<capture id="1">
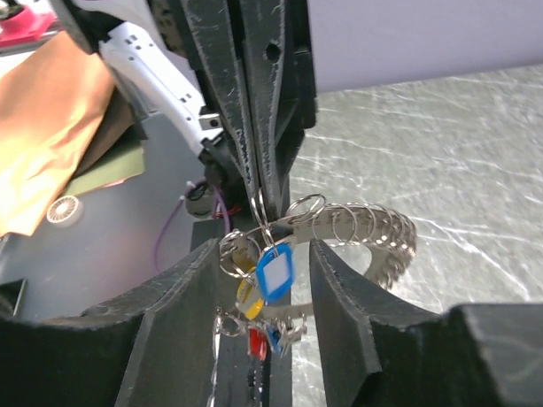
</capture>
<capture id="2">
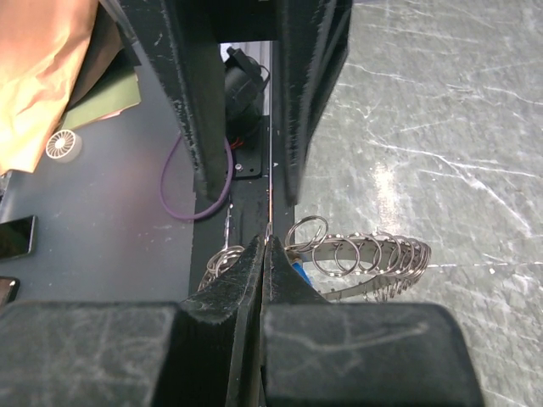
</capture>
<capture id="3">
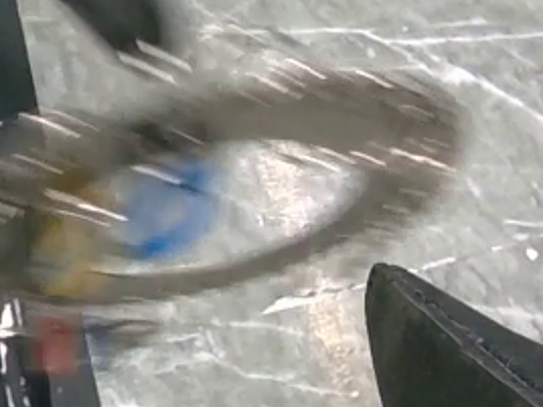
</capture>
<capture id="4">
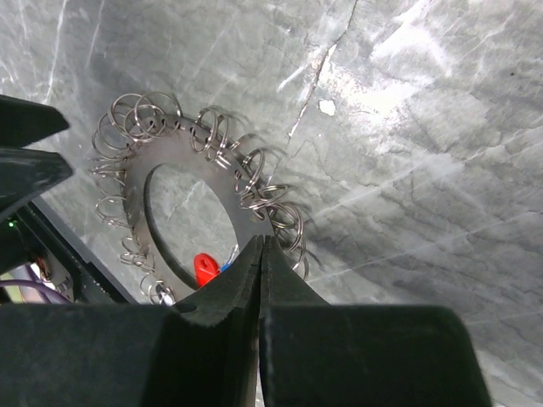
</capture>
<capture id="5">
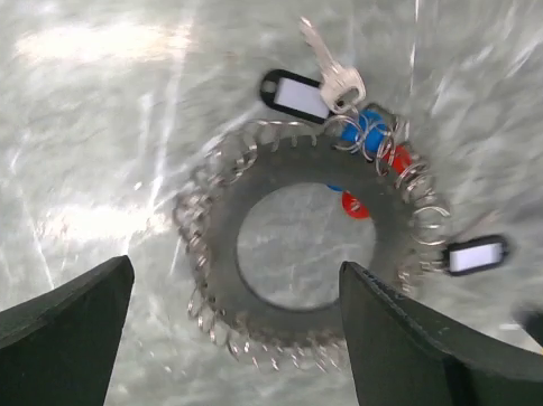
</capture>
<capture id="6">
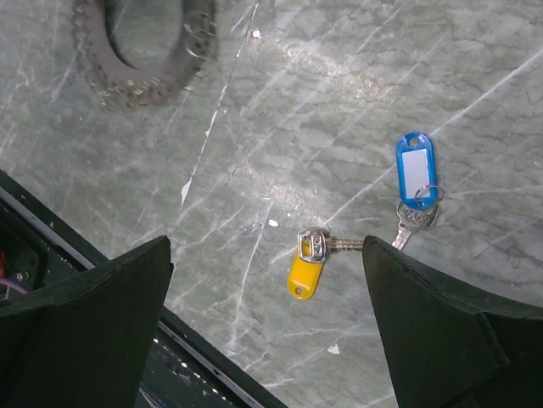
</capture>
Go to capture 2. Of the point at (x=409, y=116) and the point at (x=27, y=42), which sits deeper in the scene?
The point at (x=27, y=42) is more distant.
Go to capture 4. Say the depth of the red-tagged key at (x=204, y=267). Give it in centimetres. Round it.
Roughly 22 centimetres.
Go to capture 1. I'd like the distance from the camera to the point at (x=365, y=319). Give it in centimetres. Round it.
Estimated at 7 centimetres.
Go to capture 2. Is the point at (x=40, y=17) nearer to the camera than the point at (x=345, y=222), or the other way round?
That's the point at (x=345, y=222).
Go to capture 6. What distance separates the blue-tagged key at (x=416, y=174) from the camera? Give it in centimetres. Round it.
Maybe 21 centimetres.
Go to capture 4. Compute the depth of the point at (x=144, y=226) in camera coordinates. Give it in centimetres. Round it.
Maybe 24 centimetres.
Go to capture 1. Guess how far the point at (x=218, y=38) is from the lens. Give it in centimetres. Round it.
17 centimetres or so.
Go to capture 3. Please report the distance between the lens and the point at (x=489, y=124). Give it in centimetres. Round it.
It's roughly 50 centimetres from the lens.
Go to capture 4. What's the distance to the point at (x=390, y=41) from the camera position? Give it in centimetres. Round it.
Approximately 11 centimetres.
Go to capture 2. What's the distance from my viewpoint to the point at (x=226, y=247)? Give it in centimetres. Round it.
The point at (x=226, y=247) sits about 50 centimetres away.
